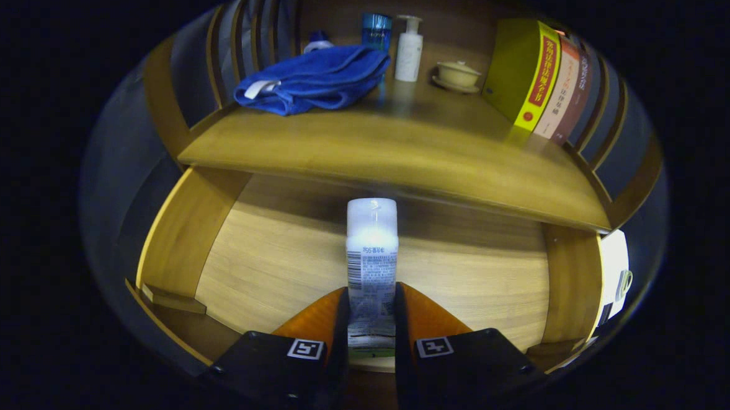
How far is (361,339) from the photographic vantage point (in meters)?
0.101

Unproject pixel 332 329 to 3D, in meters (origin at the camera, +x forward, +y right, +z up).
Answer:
(0.077, -0.016, -0.066)

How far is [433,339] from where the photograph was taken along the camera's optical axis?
5.9 cm

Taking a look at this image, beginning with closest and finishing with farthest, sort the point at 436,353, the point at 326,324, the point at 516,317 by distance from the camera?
the point at 436,353 → the point at 326,324 → the point at 516,317

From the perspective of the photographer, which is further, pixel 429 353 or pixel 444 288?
pixel 444 288

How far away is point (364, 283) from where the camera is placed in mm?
112

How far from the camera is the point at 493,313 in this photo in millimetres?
249

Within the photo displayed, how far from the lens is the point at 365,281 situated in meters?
0.112

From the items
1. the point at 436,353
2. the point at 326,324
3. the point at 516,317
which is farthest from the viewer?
the point at 516,317

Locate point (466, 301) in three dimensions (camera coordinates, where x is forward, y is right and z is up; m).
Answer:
(0.269, 0.166, -0.182)

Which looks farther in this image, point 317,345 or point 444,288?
point 444,288

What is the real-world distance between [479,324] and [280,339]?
13.07 inches

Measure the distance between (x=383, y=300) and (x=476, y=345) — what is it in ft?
0.226

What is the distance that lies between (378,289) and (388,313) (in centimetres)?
2.0

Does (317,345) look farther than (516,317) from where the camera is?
No

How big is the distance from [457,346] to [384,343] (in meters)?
0.066

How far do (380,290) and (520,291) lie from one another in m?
0.347

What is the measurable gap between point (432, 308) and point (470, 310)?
9.91 inches

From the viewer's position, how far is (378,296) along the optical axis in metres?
0.111

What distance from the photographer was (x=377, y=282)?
111 millimetres

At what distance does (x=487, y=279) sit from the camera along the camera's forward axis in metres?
0.289

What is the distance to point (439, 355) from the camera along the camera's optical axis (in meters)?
0.049

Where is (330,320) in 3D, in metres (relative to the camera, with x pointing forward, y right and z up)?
(0.086, -0.018, -0.067)
